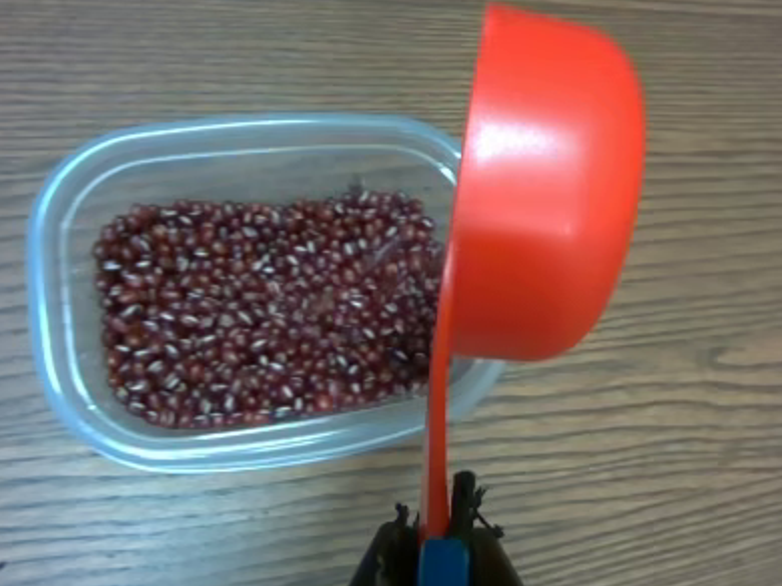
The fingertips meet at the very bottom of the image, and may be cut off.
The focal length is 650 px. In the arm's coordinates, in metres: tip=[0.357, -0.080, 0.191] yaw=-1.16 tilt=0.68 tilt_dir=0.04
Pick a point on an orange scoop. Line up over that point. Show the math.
Orange scoop: at (552, 153)
Where the gripper would land: (328, 485)
Offset right in the image ≈ 0.014 m
Offset up in the image ≈ 0.062 m
Image right, in the arm's axes = (cos(yaw), sin(yaw)) = (cos(-1.16), sin(-1.16)) = (0.399, -0.917)
Image up, in the arm's axes = (-sin(yaw), cos(yaw)) = (0.917, 0.399)
Move = offset right × image right + offset up × image up = 0.014 × (0.399, -0.917) + 0.062 × (0.917, 0.399) = (0.062, 0.012) m
Goal = tip + move = (0.357, -0.080) + (0.062, 0.012) = (0.419, -0.068) m
Length of the move = √(0.062² + 0.012²) = 0.063 m
Already lined up (within 0.02 m)? 0.063 ≥ 0.02, so no
